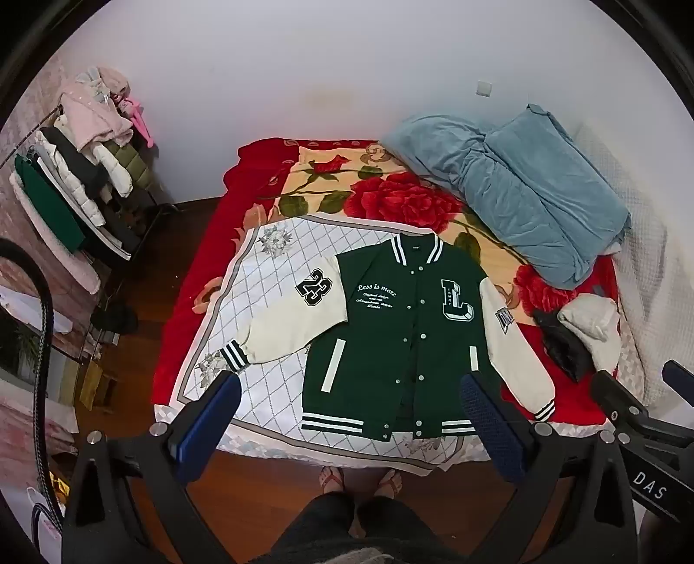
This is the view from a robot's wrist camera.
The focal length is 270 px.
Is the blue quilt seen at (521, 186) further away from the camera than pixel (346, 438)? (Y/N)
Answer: Y.
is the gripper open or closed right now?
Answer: the gripper looks open, with its jaws spread wide apart.
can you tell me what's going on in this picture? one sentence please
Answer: a green and cream varsity jacket is laid out on a bed with a red floral blanket, seen from above between two dark gripper jaws, with someone's feet at the bedside and a rack of clothes on the left.
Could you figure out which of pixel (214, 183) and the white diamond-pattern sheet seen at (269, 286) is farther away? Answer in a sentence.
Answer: Pixel (214, 183) is deeper.
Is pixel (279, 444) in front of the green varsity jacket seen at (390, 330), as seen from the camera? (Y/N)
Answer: Y.
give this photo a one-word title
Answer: jacket
